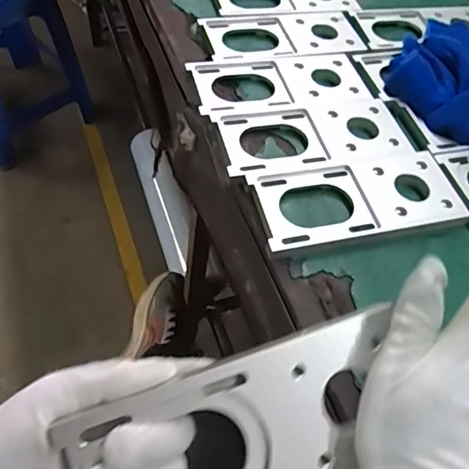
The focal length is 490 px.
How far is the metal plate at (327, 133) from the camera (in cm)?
51.2
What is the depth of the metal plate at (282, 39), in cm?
61.6
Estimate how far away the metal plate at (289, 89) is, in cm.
55.6
